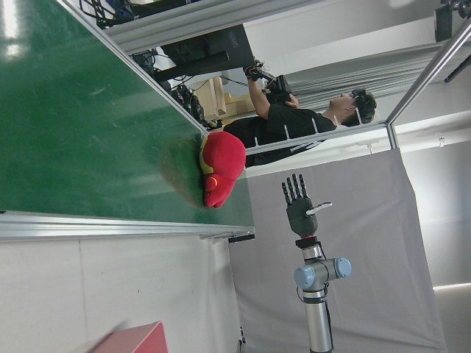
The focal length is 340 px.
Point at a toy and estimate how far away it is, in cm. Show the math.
Pixel: (221, 151)
Edge pixels: (222, 132), (222, 204)
Size in pixels = 204 − 132 = 72 px
Actual size ≈ 18.9 cm
Depth = focal length × actual size ÷ size in pixels = 340 × 18.9 ÷ 72 = 89.2 cm
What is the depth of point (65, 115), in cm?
36.0
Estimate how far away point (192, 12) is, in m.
0.630
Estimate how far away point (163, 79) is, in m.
1.284
